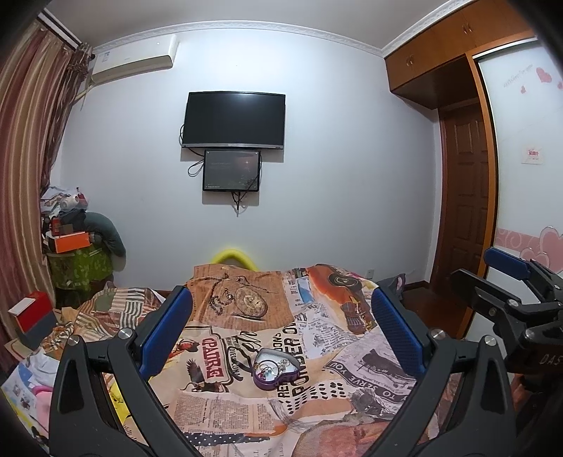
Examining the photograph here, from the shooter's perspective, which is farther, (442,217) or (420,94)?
(442,217)

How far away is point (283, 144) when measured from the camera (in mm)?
1476

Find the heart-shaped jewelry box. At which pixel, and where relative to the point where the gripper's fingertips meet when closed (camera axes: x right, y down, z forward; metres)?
(276, 368), offset (-0.012, 0.262, 0.253)

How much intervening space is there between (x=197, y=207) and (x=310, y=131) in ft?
3.379

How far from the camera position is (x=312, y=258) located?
1.723 m

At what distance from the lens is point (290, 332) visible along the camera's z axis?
0.536 m

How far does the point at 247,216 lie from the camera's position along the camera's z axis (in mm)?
1570

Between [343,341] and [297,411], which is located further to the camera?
[343,341]

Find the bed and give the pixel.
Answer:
(351, 351)

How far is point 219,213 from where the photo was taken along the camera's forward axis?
1.526 m

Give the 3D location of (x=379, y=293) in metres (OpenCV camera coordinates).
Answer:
(0.053, 0.036, 0.105)

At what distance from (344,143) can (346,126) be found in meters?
0.155

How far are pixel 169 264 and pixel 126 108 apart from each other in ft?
4.461

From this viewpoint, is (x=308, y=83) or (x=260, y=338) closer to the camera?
(x=260, y=338)

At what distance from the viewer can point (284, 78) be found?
4.760ft

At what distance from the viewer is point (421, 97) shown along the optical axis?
1.560 metres

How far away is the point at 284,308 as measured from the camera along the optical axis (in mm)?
789

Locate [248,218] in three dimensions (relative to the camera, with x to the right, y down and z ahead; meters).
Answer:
(-0.246, -0.061, 1.573)

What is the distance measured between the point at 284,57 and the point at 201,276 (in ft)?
5.820
